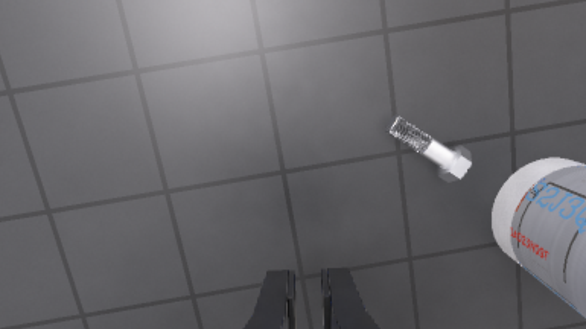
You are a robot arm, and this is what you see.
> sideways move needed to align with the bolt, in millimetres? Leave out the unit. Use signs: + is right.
+46
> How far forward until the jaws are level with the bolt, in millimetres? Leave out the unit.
25
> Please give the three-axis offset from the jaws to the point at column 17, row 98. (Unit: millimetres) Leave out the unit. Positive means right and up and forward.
-105, +60, +30
